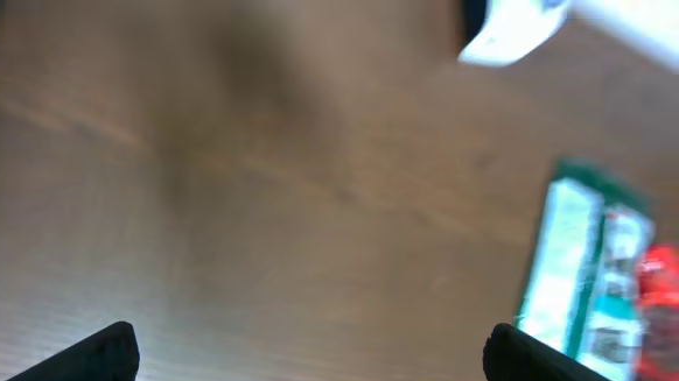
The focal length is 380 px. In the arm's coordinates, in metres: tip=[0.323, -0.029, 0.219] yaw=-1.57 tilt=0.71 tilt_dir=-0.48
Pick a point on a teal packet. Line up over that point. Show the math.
Teal packet: pixel (579, 314)
Spot straight below the gripper: (200, 293)
Offset right in the picture ≈ 0.396 m
Offset up in the picture ≈ -0.025 m
Picture right, in the arm's axes = (cos(yaw), sin(yaw)) = (cos(-1.57), sin(-1.57)) = (0.001, -1.000)
Picture up, in the arm's axes = (-sin(yaw), cos(yaw)) = (1.000, 0.001)
Move = offset right × picture right + offset up × picture up = 0.396 × (0.001, -1.000) + (-0.025) × (1.000, 0.001) = (-0.025, -0.396) m
Target = tip + move = (0.323, -0.029) + (-0.025, -0.396) = (0.298, -0.425) m
Distance to move = √((-0.025)² + (-0.396)²) = 0.397 m
Lined up to begin with (within 0.02 m)? 0.397 ≥ 0.02, so no
